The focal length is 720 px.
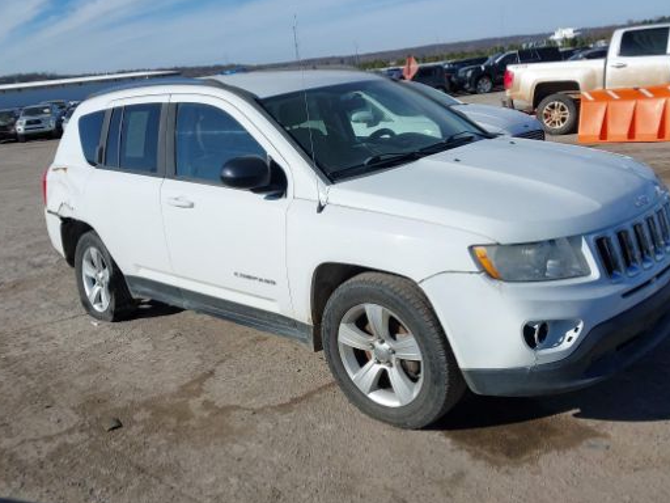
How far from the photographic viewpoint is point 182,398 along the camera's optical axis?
14.1 ft

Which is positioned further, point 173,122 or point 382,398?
point 173,122

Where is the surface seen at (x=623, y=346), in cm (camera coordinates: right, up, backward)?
(136, -45, -342)

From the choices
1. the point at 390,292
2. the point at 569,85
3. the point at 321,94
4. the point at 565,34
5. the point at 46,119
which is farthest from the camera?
the point at 565,34

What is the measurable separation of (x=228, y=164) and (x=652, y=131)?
1066 cm

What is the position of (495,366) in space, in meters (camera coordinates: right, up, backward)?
(0.71, -0.51, -3.19)

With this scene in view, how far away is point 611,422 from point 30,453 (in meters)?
3.02

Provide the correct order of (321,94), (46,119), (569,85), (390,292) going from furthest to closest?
(46,119)
(569,85)
(321,94)
(390,292)

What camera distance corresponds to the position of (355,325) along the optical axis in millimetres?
3713

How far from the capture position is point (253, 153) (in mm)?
4104

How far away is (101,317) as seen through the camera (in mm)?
5722

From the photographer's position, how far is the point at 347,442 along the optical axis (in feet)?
11.8

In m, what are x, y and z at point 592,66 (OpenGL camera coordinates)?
(4.85, 3.49, -13.61)

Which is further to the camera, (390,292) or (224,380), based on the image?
(224,380)

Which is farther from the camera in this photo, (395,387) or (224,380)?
(224,380)

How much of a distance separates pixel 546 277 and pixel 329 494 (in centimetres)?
136

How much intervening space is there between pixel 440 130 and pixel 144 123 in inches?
79.3

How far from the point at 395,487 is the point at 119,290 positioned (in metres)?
3.08

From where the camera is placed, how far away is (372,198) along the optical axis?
3.56m

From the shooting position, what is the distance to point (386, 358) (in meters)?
3.62

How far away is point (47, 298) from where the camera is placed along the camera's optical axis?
257 inches

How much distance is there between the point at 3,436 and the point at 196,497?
1.44m

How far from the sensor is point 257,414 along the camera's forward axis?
4.00 meters
